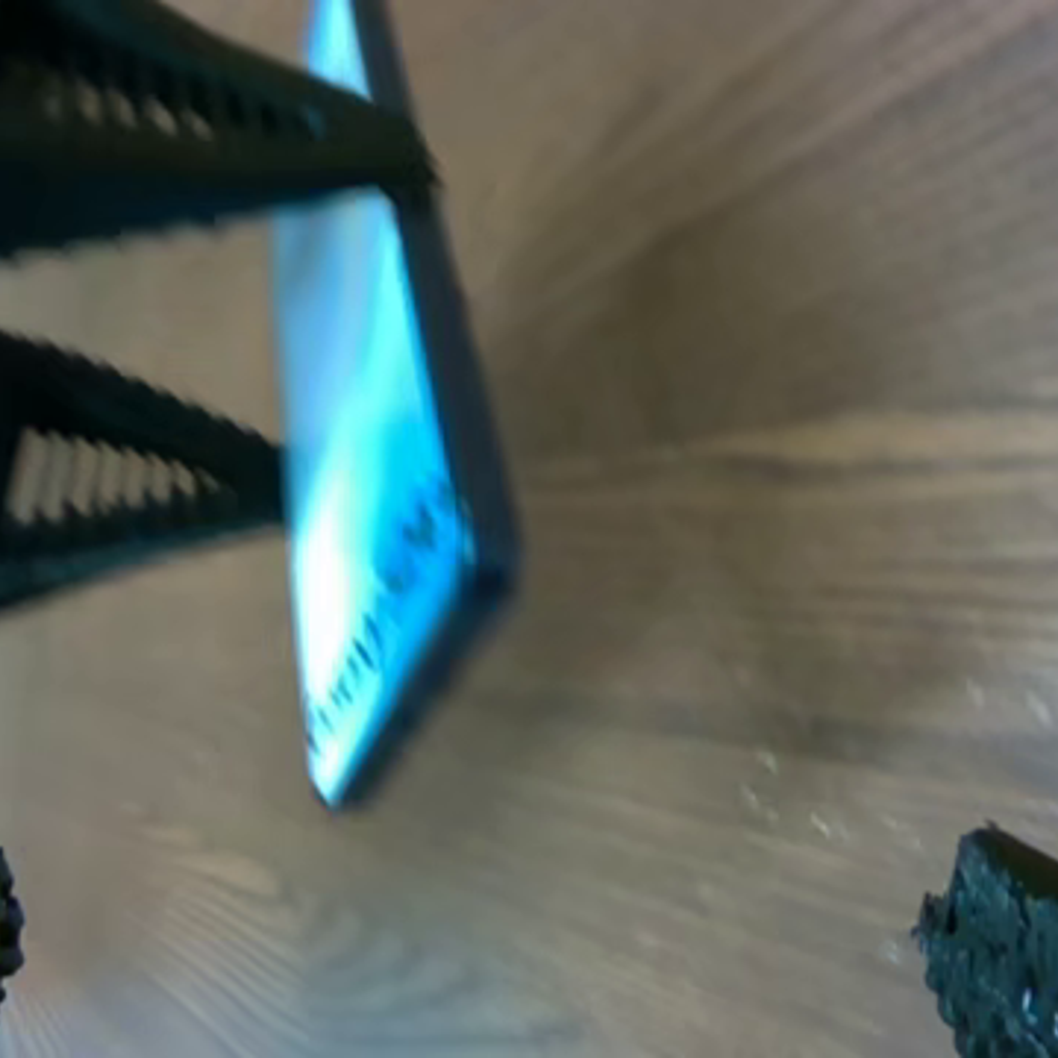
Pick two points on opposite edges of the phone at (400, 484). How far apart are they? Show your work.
True size ~ 7.6 cm
Opposite edges: (383, 194), (414, 719)
Apparent size = sqrt((414 - 383)**2 + (719 - 194)**2) = 526 px
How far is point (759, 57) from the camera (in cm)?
27.2
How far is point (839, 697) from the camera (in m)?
0.223
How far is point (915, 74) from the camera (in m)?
0.232
